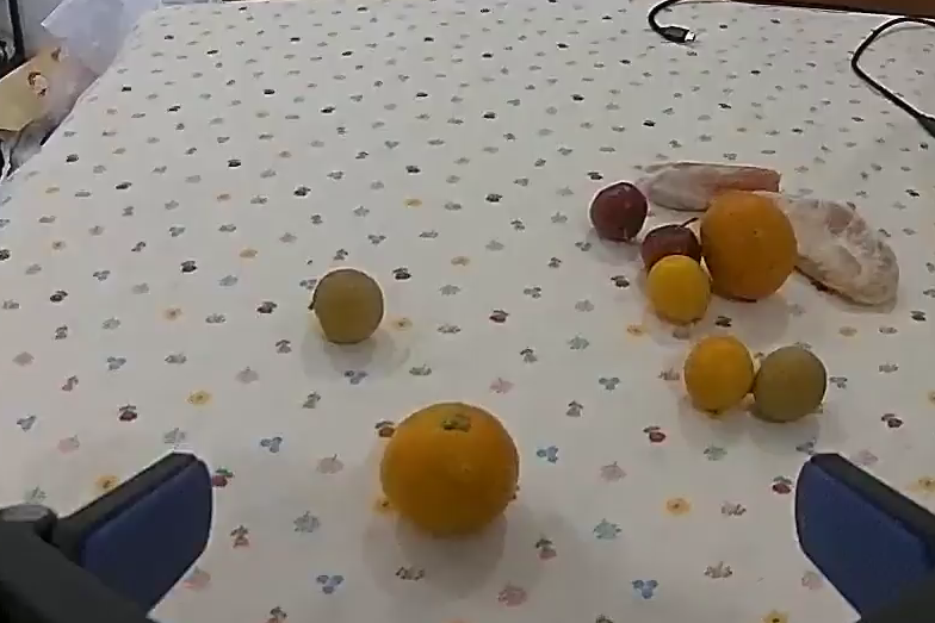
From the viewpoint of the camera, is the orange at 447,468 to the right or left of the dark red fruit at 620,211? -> left
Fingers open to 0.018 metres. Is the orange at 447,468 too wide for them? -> yep
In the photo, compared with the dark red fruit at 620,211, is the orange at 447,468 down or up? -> down
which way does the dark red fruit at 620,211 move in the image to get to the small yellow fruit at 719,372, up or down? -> down
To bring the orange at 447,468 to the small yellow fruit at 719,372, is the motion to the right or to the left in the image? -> right
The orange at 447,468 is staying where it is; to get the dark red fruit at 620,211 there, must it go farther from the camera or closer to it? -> closer
